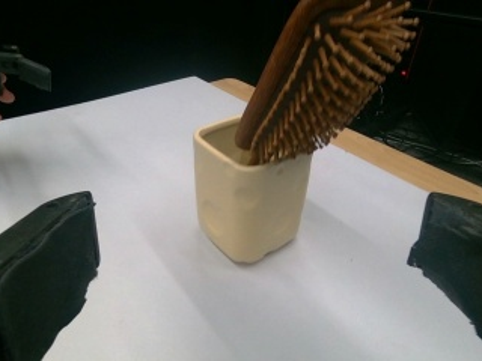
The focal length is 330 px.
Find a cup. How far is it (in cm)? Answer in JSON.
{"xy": [252, 197], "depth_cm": 24.8}
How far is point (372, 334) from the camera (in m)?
0.25
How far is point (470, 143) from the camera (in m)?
1.61
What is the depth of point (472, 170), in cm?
158.5
